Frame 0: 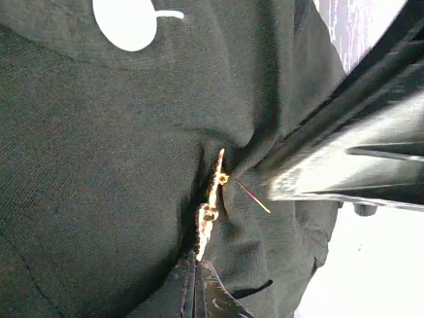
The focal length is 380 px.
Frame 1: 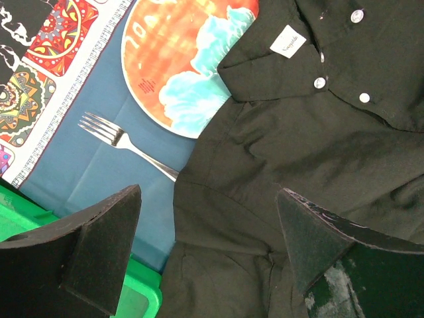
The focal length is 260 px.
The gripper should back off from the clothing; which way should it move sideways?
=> left
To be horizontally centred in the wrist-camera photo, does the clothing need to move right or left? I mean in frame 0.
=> right
